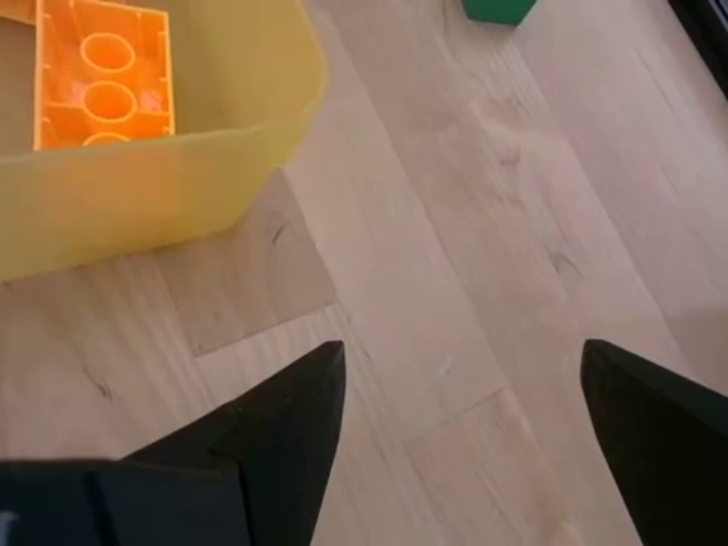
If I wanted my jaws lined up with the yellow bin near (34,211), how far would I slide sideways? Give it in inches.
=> 3 inches to the left
